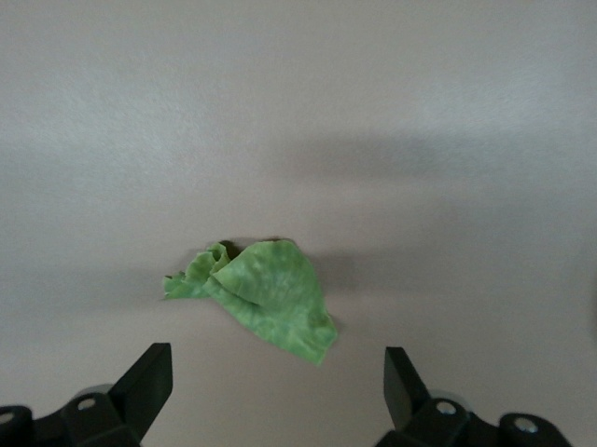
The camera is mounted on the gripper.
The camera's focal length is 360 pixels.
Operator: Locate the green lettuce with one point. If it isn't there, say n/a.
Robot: (264, 296)
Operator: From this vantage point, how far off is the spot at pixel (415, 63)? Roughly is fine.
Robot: 25 centimeters.
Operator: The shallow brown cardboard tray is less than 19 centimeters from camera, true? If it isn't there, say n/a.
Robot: n/a
